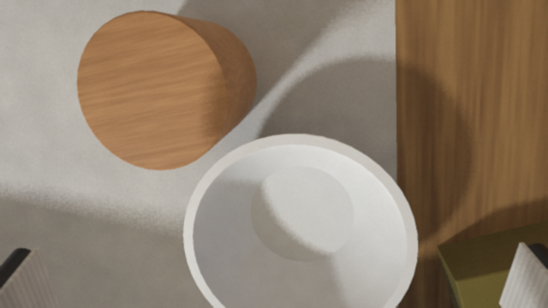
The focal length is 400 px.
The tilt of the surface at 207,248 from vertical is 22°.
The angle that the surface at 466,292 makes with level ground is 0°.
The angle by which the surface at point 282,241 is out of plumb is 90°.
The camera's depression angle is 73°.
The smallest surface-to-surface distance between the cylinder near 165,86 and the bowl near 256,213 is 0.5cm.
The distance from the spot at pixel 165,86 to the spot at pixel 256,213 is 8.0cm.
